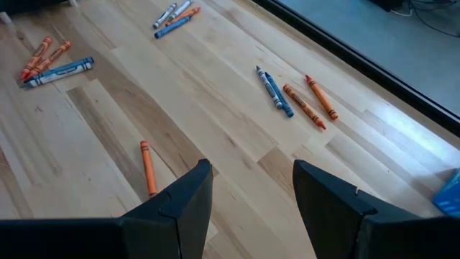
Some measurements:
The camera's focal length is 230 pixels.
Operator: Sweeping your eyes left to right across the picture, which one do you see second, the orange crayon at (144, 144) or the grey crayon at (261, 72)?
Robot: the grey crayon
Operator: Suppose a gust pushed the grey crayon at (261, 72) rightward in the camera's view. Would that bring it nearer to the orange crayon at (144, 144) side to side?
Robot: no
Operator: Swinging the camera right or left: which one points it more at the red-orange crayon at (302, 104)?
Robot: right
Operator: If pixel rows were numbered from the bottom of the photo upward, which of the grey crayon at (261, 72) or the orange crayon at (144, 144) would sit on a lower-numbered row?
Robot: the orange crayon
